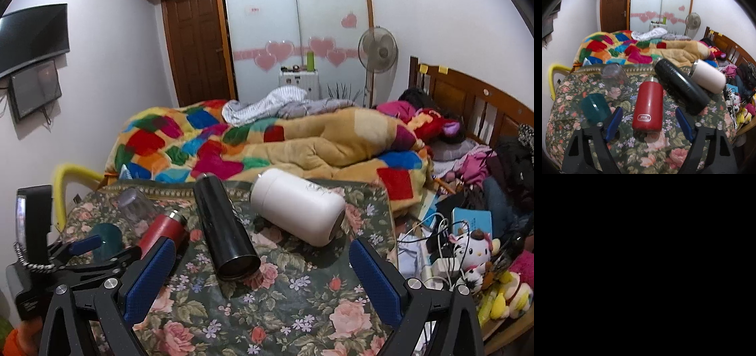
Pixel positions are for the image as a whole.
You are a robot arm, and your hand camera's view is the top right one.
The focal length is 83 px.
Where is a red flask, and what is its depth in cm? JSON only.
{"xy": [648, 105], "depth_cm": 14.9}
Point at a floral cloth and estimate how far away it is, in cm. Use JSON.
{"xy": [635, 151], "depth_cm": 13.3}
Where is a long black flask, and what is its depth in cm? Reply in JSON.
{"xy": [681, 88], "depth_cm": 19.1}
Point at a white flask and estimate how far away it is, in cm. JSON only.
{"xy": [708, 79], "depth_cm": 20.9}
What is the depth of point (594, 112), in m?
0.124
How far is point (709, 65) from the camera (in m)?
0.213
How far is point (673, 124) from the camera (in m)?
0.176
